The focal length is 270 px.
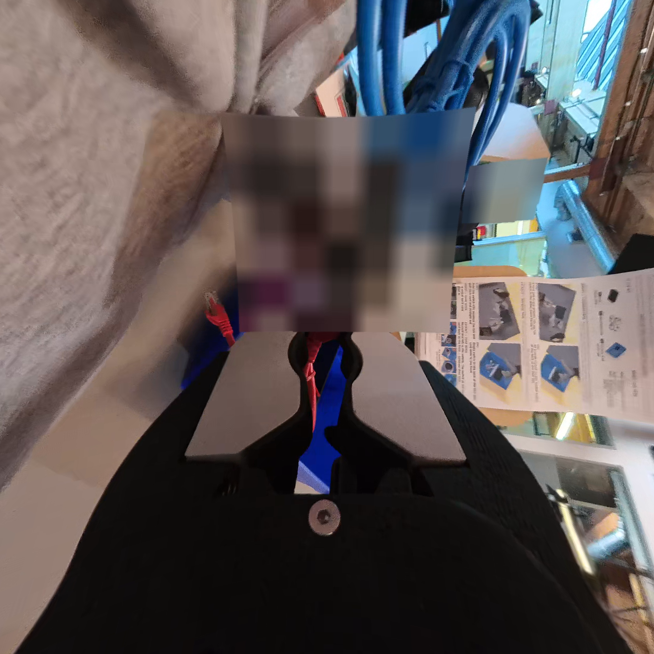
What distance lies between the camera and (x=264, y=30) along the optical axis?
0.271 feet

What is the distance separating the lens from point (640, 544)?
8.727ft

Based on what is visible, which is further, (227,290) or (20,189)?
(227,290)

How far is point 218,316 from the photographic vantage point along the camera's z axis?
22.5 centimetres

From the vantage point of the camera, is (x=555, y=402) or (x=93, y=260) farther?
(x=555, y=402)

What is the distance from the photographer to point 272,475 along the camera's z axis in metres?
0.073

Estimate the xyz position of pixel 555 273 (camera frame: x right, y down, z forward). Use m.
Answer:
(4.118, -0.967, 4.947)

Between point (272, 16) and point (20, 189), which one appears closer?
point (20, 189)

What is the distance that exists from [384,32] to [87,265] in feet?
0.363

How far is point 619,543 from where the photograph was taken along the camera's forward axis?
11.561 feet

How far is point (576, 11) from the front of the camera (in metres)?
4.555

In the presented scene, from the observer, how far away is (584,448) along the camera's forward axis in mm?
3203

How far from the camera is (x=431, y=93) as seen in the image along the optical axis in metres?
0.116

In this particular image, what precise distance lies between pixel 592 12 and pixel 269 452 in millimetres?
8212

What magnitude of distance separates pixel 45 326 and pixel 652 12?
22.392 feet

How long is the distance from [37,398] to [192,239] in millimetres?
248

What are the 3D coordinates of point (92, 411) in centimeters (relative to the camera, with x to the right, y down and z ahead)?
(-18.4, 6.6, 21.5)
